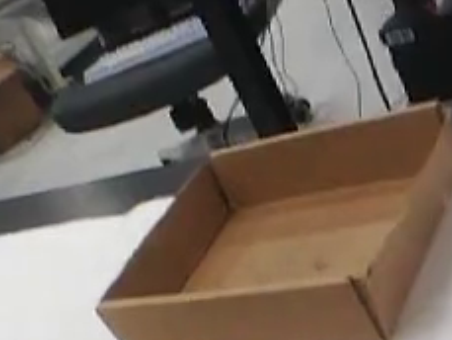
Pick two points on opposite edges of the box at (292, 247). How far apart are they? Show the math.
Actual span ~ 17.6 cm
Edge pixels: (112, 287), (440, 216)
Span in pixels = sqrt((440 - 112)**2 + (287 - 216)**2) = 336 px
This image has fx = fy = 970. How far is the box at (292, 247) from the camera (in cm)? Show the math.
Depth = focal length * actual span / span in pixels = 970 * 17.6 / 336 = 50.8 cm
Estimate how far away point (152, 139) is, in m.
2.926
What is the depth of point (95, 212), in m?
0.727
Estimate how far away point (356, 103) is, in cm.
245.4
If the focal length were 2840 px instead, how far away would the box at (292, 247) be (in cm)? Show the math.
Depth = focal length * actual span / span in pixels = 2840 * 17.6 / 336 = 148.8 cm
